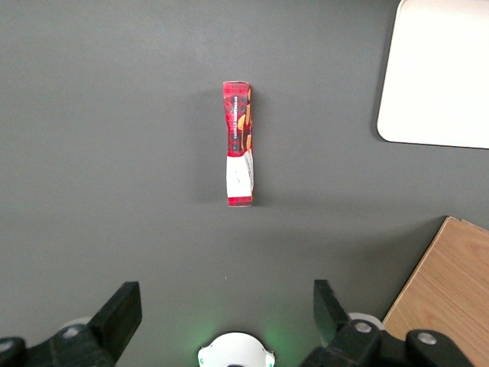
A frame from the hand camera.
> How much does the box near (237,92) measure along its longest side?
8.2 inches
